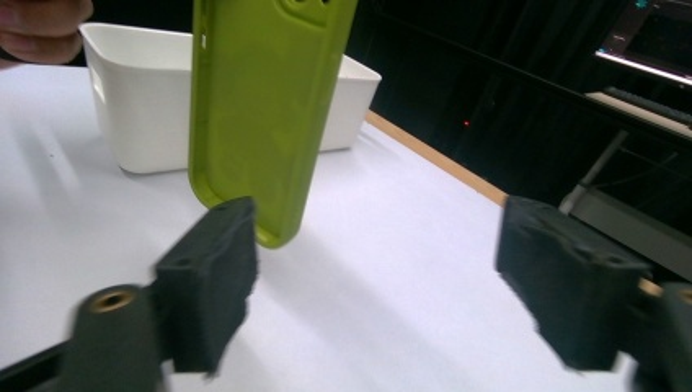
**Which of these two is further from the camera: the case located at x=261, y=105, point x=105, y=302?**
case located at x=261, y=105

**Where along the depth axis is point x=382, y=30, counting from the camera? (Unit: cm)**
148.6

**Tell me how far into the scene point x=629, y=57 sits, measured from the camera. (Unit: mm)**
1326

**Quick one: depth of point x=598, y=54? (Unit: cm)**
138.1

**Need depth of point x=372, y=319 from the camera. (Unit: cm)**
24.1

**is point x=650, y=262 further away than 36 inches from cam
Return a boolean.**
True

